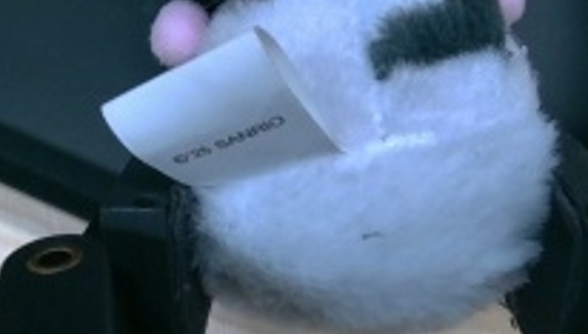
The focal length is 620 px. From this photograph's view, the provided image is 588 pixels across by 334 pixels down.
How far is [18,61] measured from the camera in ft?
0.55

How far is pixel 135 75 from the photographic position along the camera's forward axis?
0.551 ft

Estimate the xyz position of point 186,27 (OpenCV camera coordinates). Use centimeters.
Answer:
(-1.3, -1.7, 7.4)

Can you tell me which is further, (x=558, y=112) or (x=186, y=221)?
(x=558, y=112)

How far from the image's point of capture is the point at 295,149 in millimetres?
67

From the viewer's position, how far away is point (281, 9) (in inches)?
2.58

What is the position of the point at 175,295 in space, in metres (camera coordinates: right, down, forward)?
(-0.015, 0.016, 0.078)

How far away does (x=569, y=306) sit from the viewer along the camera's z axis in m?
0.08

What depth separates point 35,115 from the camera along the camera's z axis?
168mm

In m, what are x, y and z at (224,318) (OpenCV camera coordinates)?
(-0.018, 0.039, 0.165)

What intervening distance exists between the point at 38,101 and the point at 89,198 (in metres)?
0.03

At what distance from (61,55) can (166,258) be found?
11.3cm

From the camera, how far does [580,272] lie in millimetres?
74

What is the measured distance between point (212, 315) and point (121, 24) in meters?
0.08

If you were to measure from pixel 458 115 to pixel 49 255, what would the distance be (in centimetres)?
4.9

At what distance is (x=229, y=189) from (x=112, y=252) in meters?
0.02

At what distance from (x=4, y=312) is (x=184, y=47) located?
35mm

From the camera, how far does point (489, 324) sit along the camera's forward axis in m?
0.17

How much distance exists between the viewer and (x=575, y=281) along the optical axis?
75mm

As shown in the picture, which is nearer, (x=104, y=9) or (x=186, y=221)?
(x=186, y=221)
